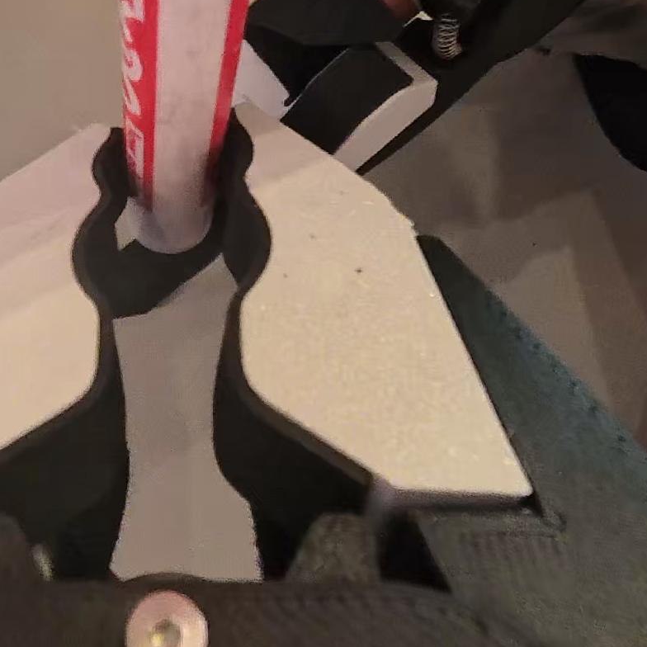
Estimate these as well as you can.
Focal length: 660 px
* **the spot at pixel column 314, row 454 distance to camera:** 7 cm
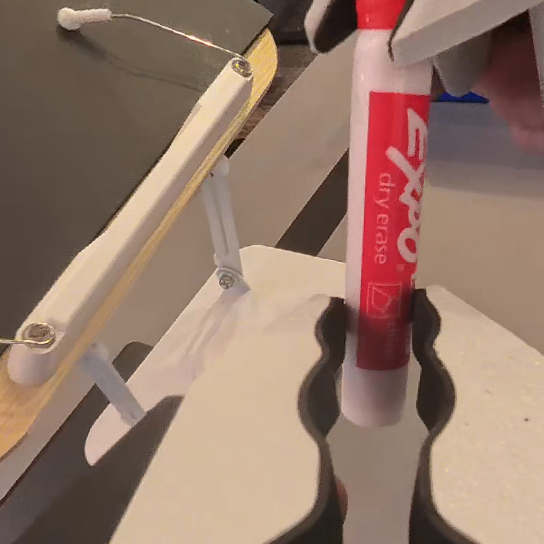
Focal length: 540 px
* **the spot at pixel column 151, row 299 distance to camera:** 52 cm
